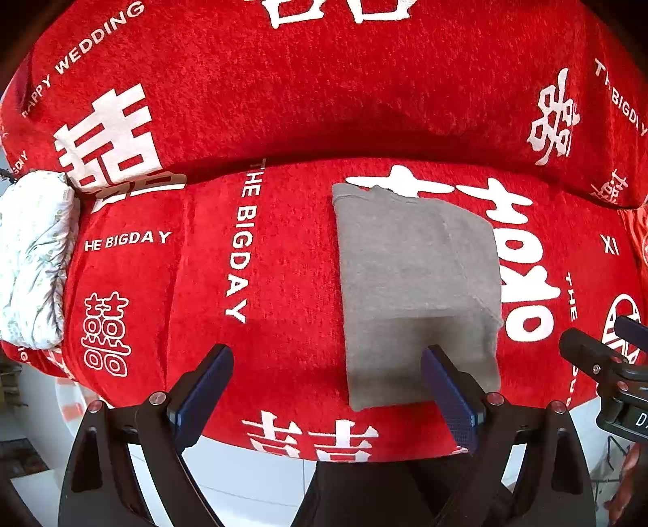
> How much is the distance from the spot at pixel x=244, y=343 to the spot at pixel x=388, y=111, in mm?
Around 400 millimeters
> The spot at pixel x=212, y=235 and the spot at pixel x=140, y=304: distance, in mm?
Around 206 millimeters
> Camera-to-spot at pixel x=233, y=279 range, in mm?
Around 369 millimeters
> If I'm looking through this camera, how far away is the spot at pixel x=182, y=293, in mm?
Around 388 millimeters
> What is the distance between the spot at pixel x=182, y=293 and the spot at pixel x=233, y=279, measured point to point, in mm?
Around 115 millimeters
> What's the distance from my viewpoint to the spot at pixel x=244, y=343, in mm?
Around 342 millimeters
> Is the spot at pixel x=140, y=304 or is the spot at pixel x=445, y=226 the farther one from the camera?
The spot at pixel x=140, y=304
